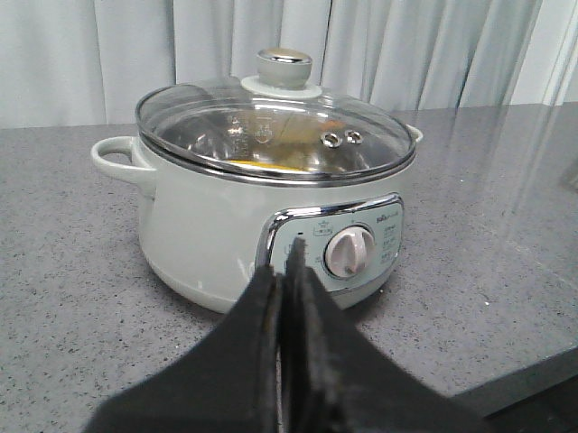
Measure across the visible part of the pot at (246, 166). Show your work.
Real size ≈ 24.7 cm
Opposite edges: (146, 256), (396, 120)
Size in pixels = √((396 − 146)² + (256 − 120)²) = 285 px
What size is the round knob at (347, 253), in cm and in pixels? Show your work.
Real size ≈ 3.9 cm
Opposite edges: (330, 271), (369, 232)
Size in pixels = √((369 − 330)² + (271 − 232)²) = 55 px
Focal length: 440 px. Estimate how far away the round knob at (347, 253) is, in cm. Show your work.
Depth = focal length × real size ÷ size in pixels = 440 × 3.9 ÷ 55 = 31.2 cm
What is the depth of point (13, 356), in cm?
31.3
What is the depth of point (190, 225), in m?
0.32
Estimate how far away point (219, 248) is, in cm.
31.3
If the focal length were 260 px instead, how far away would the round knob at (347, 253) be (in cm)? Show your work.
Depth = focal length × real size ÷ size in pixels = 260 × 3.9 ÷ 55 = 18.4 cm
